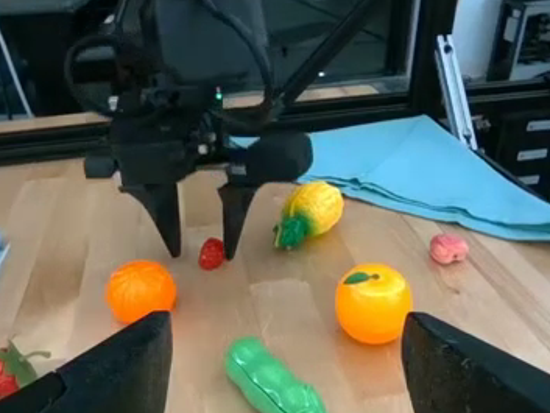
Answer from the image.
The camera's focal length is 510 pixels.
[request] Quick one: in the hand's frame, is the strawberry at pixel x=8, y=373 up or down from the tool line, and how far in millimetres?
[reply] Down: 131 mm
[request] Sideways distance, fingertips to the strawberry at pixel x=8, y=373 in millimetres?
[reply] Left: 159 mm
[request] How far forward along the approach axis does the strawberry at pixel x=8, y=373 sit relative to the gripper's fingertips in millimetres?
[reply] 177 mm
